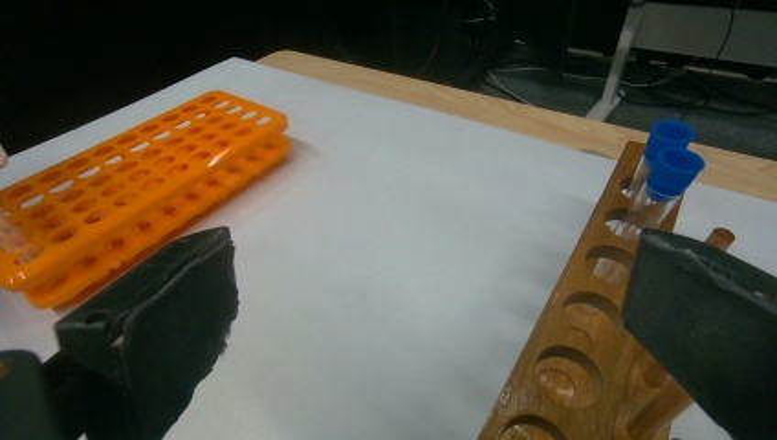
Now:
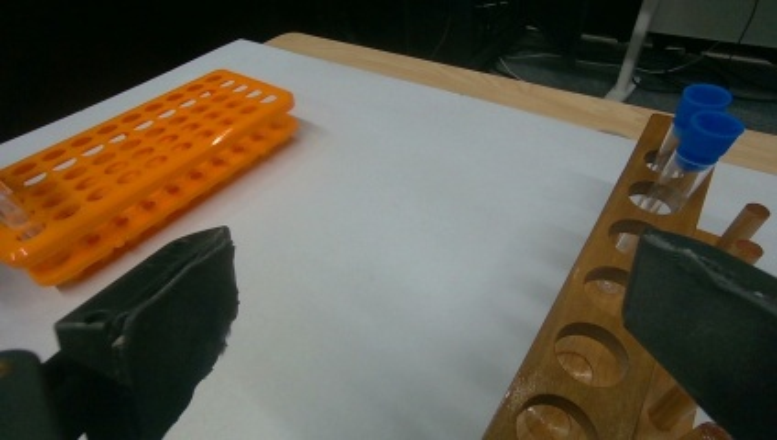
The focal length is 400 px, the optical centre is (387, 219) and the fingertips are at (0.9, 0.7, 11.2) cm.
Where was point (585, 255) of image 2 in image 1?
[564, 280]
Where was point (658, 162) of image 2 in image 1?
[632, 188]
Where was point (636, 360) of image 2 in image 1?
[610, 381]
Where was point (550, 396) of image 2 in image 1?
[531, 417]
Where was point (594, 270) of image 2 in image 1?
[572, 295]
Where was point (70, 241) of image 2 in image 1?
[68, 262]
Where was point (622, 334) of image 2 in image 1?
[598, 356]
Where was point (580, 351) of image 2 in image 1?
[562, 368]
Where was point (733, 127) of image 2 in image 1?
[696, 162]
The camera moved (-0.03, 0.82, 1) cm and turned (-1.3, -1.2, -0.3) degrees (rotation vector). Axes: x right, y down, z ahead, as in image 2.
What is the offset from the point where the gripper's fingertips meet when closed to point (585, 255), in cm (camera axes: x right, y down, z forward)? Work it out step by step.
Match in image 1: (564, 280)
Lens distortion: small
Without the rotation = (564, 280) rotated by (1.3, 1.2, 0.3) degrees = (573, 272)
Shift in y = 272 - 255 = 17 px
Pixels from centre = 272 - 219 = 53 px
Depth = (focal length * move down - pixels from centre * move ahead) / shift = (400 * 0.82 - 53 * 1) / 17 = (328 - 53) / 17 = 275 / 17 = 16.2 cm
Right of the camera = (x - centre x) * depth / focal length = (585 - 387) * 16.2 / 400 = 8.0 cm
Down from the camera = (y - centre y) * depth / focal length = (255 - 219) * 16.2 / 400 = 1.5 cm
Offset = (right, down, depth) - fingertips = (8.0, 1.5, 16.2) - (0.9, 0.7, 11.2) = (7.1, 0.8, 5.0) cm
Would closing now pinch that exact spot? no
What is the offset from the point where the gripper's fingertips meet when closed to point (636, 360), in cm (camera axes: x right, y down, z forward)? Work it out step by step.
Match in image 1: (610, 381)
Lens distortion: small
Without the rotation = (610, 381) rotated by (1.3, 1.2, 0.3) degrees = (618, 374)
Shift in x = 618 - 636 = -18 px
Pixels from centre = 618 - 387 = 231 px
Depth = (focal length * move right - pixels from centre * move ahead) / shift = (400 * (-0.03) - 231 * 1) / (-18) = (-12 - 231) / (-18) = -243 / (-18) = 13.5 cm
Right of the camera = (x - centre x) * depth / focal length = (636 - 387) * 13.5 / 400 = 8.4 cm
Down from the camera = (y - centre y) * depth / focal length = (360 - 219) * 13.5 / 400 = 4.8 cm
Offset = (right, down, depth) - fingertips = (8.4, 4.8, 13.5) - (0.9, 0.7, 11.2) = (7.5, 4.1, 2.3) cm
Would closing now pinch that exact spot? no
